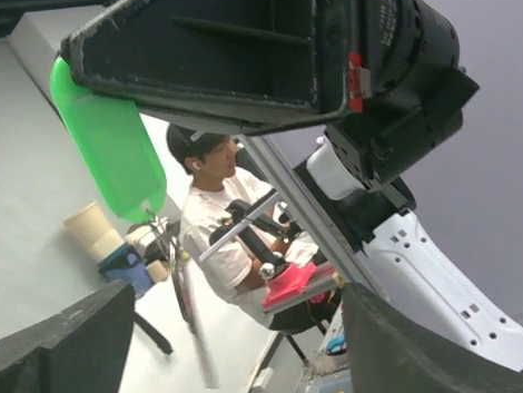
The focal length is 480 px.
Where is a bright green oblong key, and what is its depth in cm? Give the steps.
Pixel: (102, 121)
Opposite edges: (80, 150), (141, 119)
Apparent size = √((141 - 80)² + (150 - 119)²) = 68 px
Physical size ≈ 1.9 cm
Depth = focal length · physical size / apparent size = 480 · 1.9 / 68 = 13.4 cm
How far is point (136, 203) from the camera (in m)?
0.134
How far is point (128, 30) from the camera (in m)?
0.127
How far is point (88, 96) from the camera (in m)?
0.125
